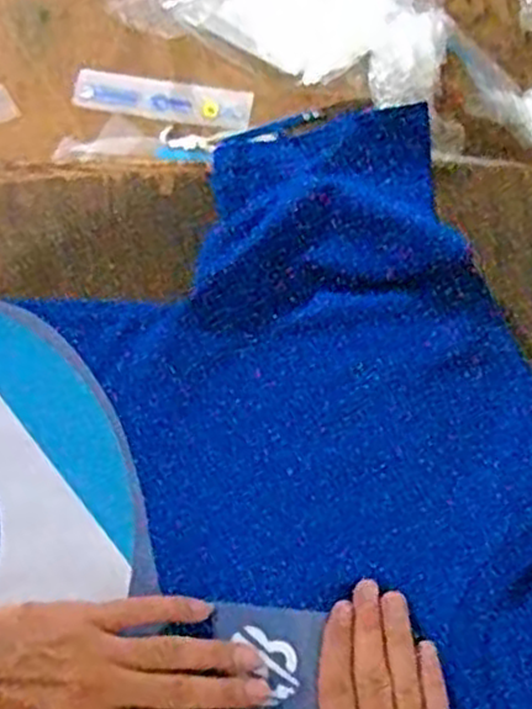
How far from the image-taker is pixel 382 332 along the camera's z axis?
1.742 ft

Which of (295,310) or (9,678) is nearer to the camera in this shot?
(9,678)

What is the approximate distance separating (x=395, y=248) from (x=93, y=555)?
267mm

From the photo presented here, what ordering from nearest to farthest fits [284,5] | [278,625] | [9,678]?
[9,678] < [278,625] < [284,5]

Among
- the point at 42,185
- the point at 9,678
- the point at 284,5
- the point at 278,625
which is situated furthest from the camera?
the point at 284,5

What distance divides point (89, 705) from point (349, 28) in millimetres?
496

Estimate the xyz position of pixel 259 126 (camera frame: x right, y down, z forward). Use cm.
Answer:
(-0.5, -16.6, 61.5)

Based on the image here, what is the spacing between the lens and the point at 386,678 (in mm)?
455

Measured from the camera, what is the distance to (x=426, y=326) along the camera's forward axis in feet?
1.74

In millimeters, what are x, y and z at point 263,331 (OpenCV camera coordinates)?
(-2, -15, 529)

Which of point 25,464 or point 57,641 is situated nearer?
point 57,641

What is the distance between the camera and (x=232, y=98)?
0.62 metres

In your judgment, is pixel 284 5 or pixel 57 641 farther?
pixel 284 5

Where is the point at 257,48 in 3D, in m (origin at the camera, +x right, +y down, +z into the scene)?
(-0.006, -0.224, 0.623)

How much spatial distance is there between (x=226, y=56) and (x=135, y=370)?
25.4 cm

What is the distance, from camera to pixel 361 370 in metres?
0.53

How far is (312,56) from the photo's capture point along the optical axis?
2.060 ft

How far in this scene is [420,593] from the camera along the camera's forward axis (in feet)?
1.62

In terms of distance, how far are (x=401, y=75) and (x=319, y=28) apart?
0.09m

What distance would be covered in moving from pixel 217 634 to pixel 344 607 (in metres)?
0.08

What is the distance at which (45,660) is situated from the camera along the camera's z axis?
1.413 feet

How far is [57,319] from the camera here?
53.1cm

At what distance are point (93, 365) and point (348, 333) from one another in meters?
0.16
